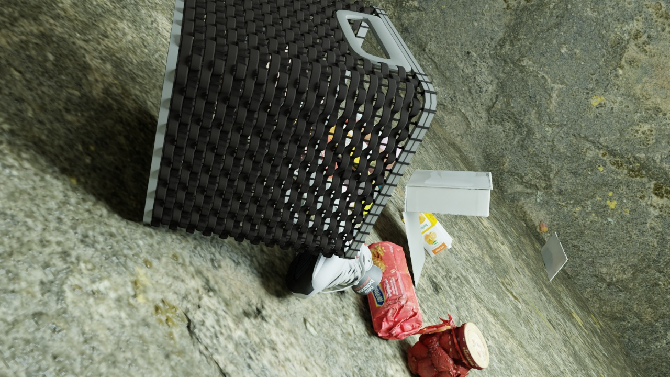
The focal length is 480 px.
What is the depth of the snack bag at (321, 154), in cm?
84.8
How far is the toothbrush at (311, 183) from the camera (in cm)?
75.9
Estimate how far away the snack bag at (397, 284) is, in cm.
78.1
